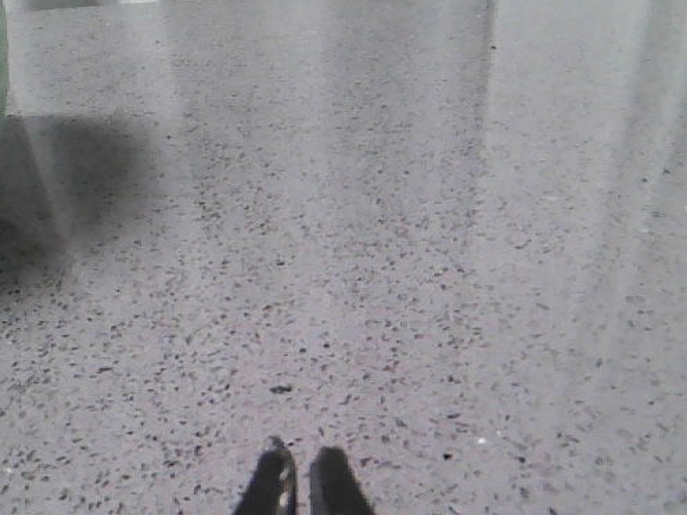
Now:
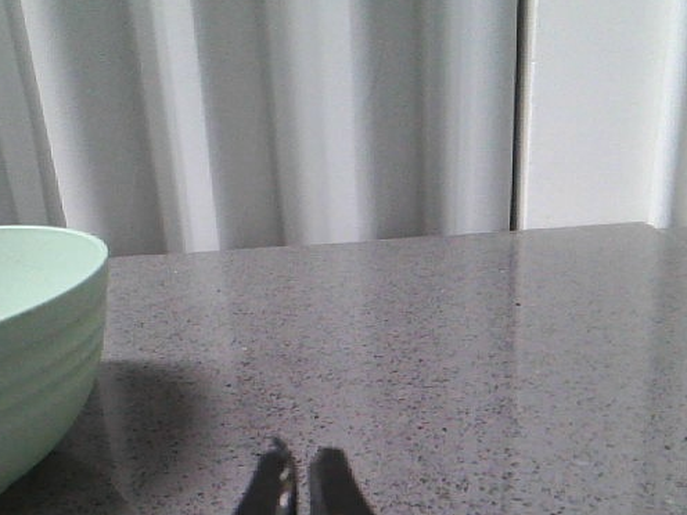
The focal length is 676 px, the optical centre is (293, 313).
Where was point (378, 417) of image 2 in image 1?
[335, 163]
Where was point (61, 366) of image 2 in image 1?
out of view
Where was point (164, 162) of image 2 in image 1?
out of view
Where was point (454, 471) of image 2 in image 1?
[415, 211]
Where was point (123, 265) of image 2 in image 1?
[47, 18]
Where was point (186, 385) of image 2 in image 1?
[120, 138]
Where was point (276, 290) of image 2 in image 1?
[223, 40]
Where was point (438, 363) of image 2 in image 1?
[403, 108]
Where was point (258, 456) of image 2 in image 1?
[201, 204]
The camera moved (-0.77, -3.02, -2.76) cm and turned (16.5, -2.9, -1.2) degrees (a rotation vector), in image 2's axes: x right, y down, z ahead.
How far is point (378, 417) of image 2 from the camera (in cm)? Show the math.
In image 1: (335, 163)
Lens distortion: small
Without the rotation = (335, 163) rotated by (-16.5, 2.9, 1.2) degrees = (370, 361)
Shift in y = 361 − 417 = -56 px
Pixels from centre = 361 − 313 = 48 px
Depth = (focal length × move down − pixels from centre × move ahead) / shift = (676 × (-3.02) − 48 × (-2.76)) / (-56) = (-2041.52 − (-132.48)) / (-56) = -1909.04 / (-56) = 34.1 cm
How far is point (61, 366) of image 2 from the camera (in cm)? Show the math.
In image 1: out of view, so can't triangulate
Estimated depth ≈ 26.1 cm
